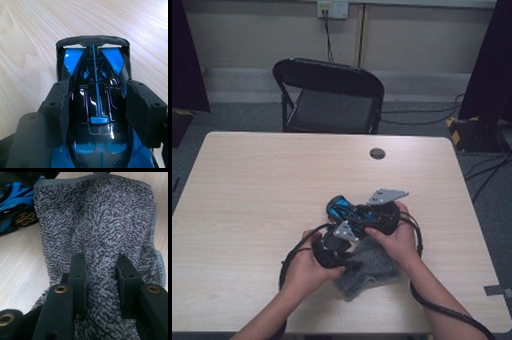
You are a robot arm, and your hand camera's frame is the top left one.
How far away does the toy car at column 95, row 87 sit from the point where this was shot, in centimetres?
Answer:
9.5 centimetres
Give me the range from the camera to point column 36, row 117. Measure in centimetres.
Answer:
6.6 centimetres
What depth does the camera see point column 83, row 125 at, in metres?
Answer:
0.085 metres
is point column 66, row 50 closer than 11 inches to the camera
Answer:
yes
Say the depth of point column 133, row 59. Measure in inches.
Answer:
6.9 inches
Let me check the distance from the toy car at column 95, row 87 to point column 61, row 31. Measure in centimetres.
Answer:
14.4 centimetres
